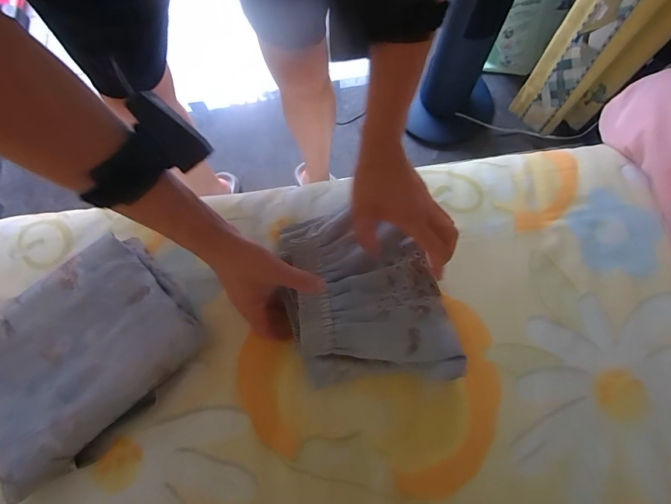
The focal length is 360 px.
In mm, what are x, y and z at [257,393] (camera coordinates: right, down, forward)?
(-97, 176, 444)

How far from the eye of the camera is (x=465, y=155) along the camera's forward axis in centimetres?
106.9

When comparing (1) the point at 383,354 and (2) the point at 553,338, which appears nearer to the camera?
(1) the point at 383,354

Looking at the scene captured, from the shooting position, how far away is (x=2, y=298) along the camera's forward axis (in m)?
0.463

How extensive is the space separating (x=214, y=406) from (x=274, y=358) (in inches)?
3.51

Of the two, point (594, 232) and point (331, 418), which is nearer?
point (331, 418)

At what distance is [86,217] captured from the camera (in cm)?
56.4

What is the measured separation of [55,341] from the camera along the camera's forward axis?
1.393 ft

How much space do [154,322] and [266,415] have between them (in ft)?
0.581

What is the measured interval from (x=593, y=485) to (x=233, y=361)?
44.1 cm

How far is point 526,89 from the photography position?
929 mm

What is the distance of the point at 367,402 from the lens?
16.89 inches

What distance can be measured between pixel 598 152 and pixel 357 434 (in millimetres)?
548

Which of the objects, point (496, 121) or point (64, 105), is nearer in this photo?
point (64, 105)

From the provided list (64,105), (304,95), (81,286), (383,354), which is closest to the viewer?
(64,105)

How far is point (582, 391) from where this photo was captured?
0.429m

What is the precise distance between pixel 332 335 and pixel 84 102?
313mm

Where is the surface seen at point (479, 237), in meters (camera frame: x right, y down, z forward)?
(0.197, -0.020, 0.487)

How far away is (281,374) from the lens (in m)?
0.451

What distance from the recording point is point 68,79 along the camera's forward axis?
0.262 metres

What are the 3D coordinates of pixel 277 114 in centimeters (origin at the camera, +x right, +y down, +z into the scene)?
(-18.1, -42.5, 110.2)

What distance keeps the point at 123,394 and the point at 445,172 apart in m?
0.517

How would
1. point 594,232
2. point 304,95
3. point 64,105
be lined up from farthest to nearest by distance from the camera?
point 304,95
point 594,232
point 64,105
